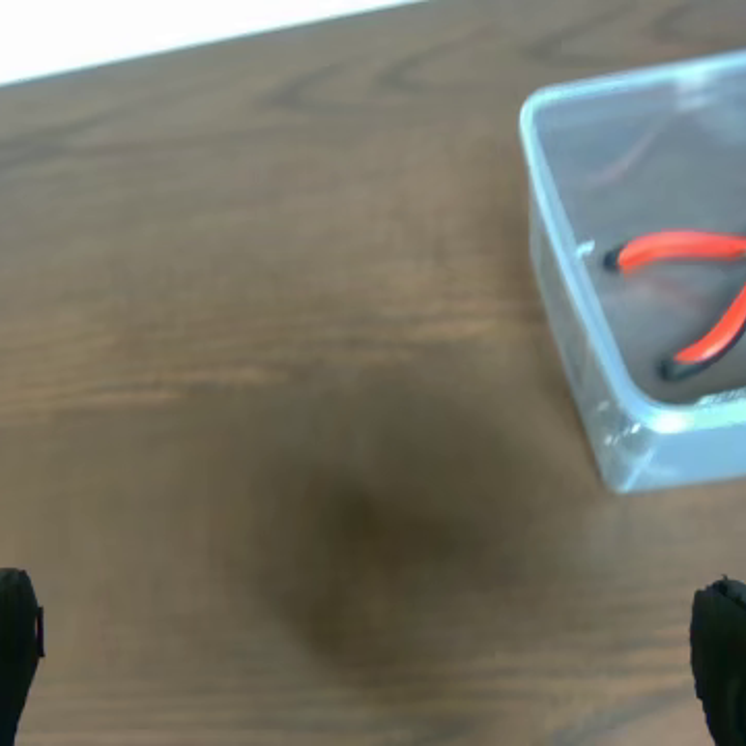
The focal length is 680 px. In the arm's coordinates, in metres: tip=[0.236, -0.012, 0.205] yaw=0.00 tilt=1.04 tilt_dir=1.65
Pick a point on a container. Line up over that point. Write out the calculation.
Container: pixel (668, 146)
Where the gripper would land: (430, 739)
Offset right in the image ≈ 0.138 m
Offset up in the image ≈ 0.269 m
Image right, in the arm's axes = (cos(yaw), sin(yaw)) = (cos(0.00), sin(0.00)) = (1.000, 0.000)
Image up, in the arm's axes = (-sin(yaw), cos(yaw)) = (0.000, 1.000)
Move = offset right · image right + offset up · image up = 0.138 · (1.000, 0.000) + 0.269 · (0.000, 1.000) = (0.138, 0.269) m
New position = tip + move = (0.236, -0.012) + (0.138, 0.269) = (0.374, 0.257) m
Length of the move = √(0.138² + 0.269²) = 0.302 m
Lined up before the move (within 0.02 m)? 0.302 ≥ 0.02, so no
